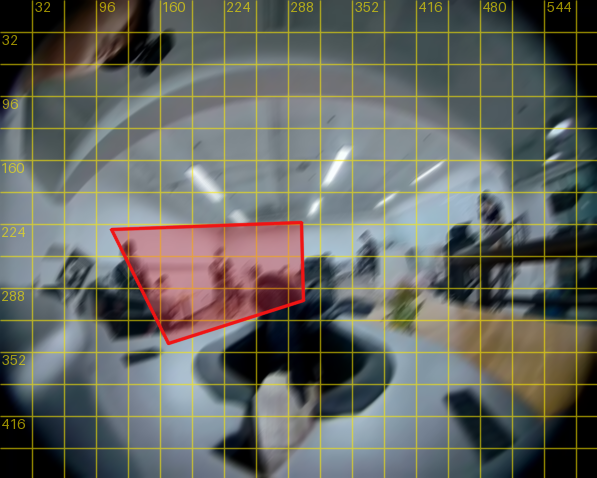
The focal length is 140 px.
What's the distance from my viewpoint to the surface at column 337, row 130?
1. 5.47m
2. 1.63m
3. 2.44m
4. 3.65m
3

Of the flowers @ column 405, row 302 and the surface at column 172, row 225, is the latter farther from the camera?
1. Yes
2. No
1

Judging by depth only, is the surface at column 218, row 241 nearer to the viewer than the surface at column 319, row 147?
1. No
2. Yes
1

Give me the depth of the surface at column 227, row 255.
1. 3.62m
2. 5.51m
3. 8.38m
2

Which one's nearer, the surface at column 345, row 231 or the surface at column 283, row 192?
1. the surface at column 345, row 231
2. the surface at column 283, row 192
2

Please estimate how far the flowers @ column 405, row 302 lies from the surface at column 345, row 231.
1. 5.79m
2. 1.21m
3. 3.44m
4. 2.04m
1

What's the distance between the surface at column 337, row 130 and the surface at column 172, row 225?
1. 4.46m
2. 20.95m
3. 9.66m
1

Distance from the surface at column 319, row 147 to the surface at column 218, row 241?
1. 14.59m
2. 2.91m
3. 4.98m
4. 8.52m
3

